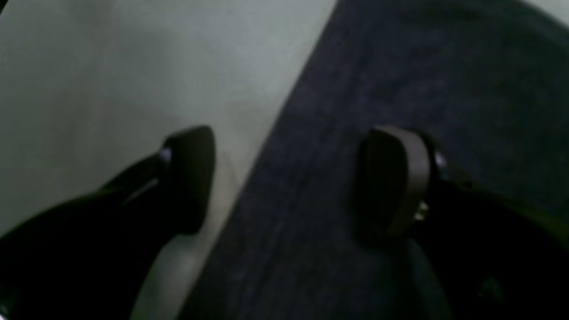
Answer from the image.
What is the depth value of the point at <137, 89>? Give it in millimeters.

approximately 144 mm

How far would I have to move to get from the point at <427, 71> to the point at <496, 39> in a straight line? Give it in millimeters.

approximately 39 mm

the point at <220, 137> further than 270 mm from cam
Answer yes or no.

no

